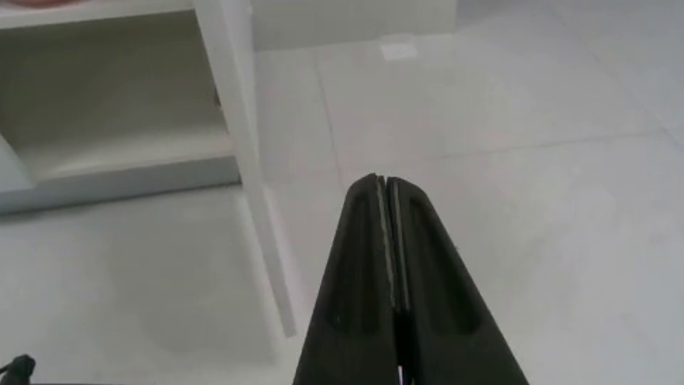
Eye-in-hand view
Of the pair the surface at x=275, y=64 and the surface at x=637, y=235, the one farther out is the surface at x=275, y=64.
Of the pair the surface at x=405, y=111 and the surface at x=537, y=346, the one farther out is the surface at x=405, y=111.
Of the pair the surface at x=274, y=348 and the surface at x=63, y=115, the one farther out is the surface at x=63, y=115.
